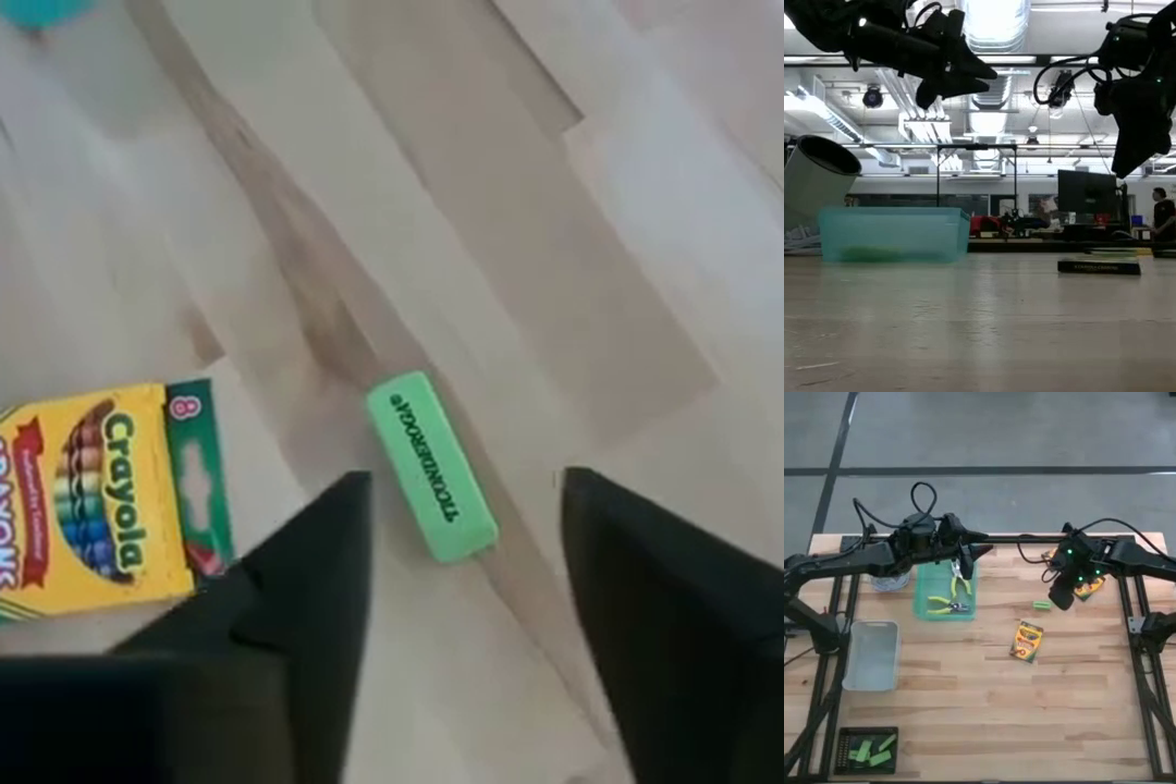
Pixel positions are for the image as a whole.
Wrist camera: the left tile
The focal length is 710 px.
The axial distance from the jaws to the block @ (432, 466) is 10.1 centimeters.
